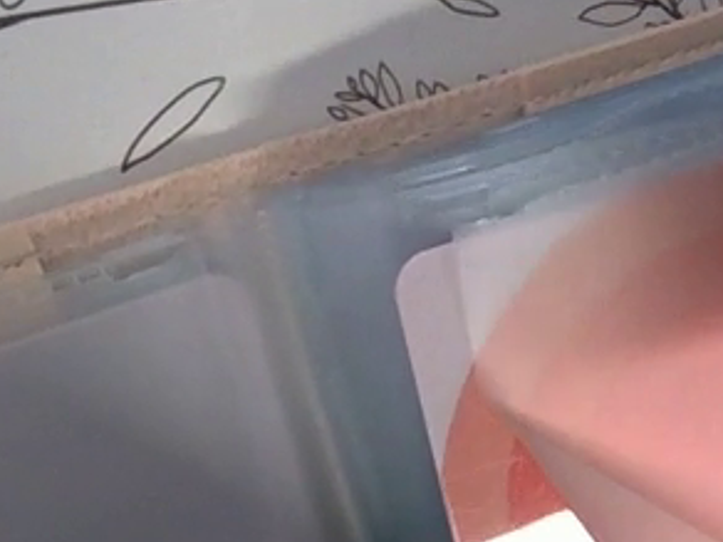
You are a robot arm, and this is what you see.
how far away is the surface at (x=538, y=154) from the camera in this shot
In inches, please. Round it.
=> I'd say 4 in.
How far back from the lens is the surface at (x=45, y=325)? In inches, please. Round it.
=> The depth is 3 in.
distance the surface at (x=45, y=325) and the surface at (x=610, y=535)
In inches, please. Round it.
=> Close to 2 in.
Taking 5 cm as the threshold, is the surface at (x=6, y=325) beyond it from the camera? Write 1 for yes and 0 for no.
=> 1
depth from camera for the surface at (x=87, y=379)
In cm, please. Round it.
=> 9 cm, roughly.
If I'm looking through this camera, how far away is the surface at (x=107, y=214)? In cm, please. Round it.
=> Roughly 9 cm from the viewpoint.
